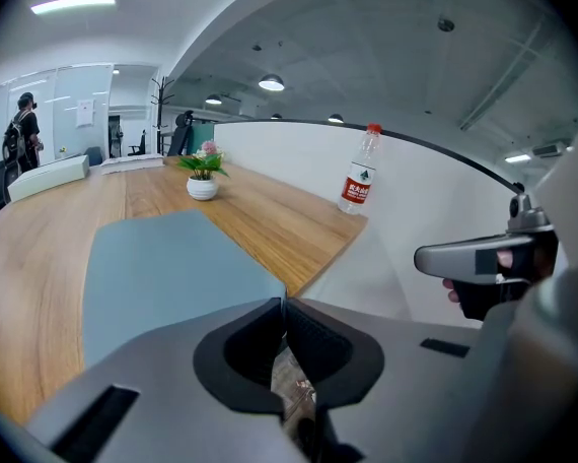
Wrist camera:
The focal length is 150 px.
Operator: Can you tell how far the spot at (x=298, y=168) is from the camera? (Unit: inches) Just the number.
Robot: 19.0
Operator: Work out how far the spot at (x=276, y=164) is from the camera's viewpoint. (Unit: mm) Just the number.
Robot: 538
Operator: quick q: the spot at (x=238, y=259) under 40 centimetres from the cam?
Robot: Yes
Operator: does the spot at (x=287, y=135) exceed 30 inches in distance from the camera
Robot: No
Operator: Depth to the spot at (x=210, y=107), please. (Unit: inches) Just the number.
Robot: 144.3
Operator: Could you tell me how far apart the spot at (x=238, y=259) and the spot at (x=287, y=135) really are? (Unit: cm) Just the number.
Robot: 48.3
